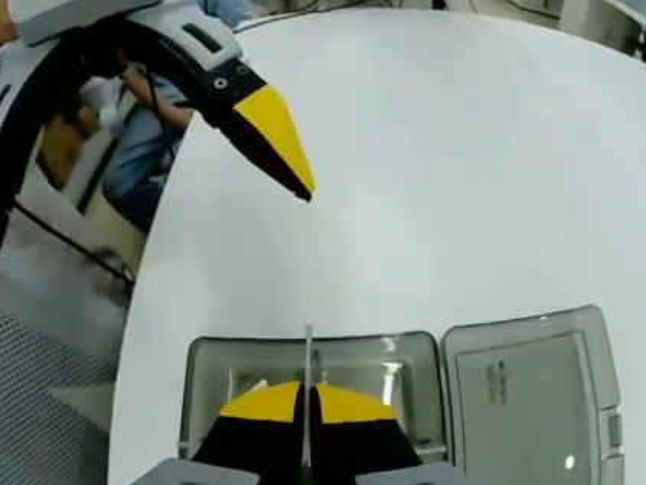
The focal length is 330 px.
what is distance of the surface at x=442, y=416 to the camera
About 4.8 inches from the camera.
Looking at this photo, what's the depth of the surface at x=313, y=151?
11.0 inches, roughly.
Depth order question: does the surface at x=106, y=388 come after the surface at x=276, y=11 going away from the camera?
Nope.
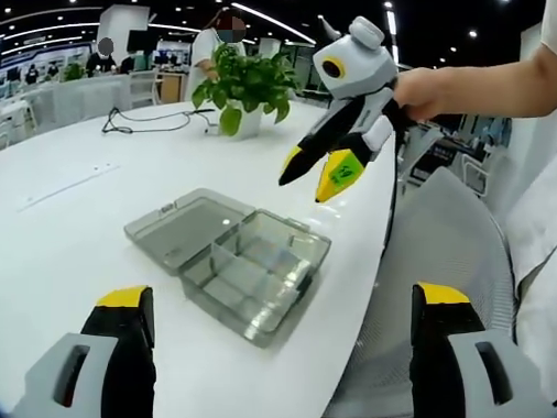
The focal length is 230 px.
what is distance of the potted plant at pixel x=242, y=84 to the camera
About 24.1 inches from the camera.
Looking at this photo, what's the depth of the surface at x=454, y=222?
10.5 inches, roughly.
Depth order question: does the surface at x=299, y=61 come after the surface at x=160, y=230 going away from the camera?
Yep.
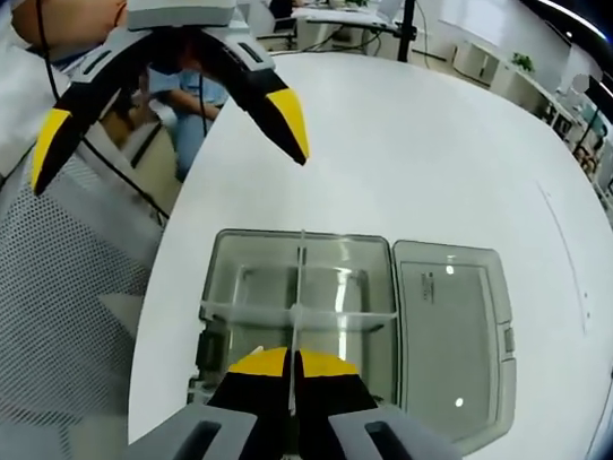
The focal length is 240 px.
what is distance of the box at pixel x=241, y=277 to the camera
About 7.2 inches from the camera.
Looking at this photo, what's the depth of the surface at x=431, y=327?
5.5 inches, roughly.
Depth order question: does the surface at x=326, y=164 come after the surface at x=145, y=243 going away from the camera?
Yep.
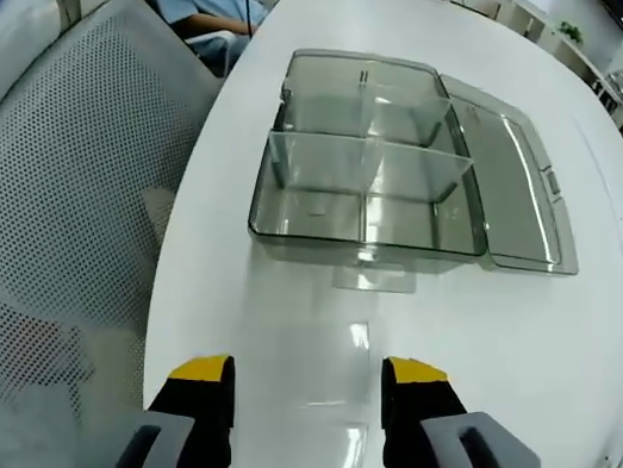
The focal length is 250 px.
what is distance of the surface at x=285, y=342 to the camera
About 5.2 inches from the camera.
Looking at this photo, what's the depth of the surface at x=475, y=199?
4.6 inches, roughly.
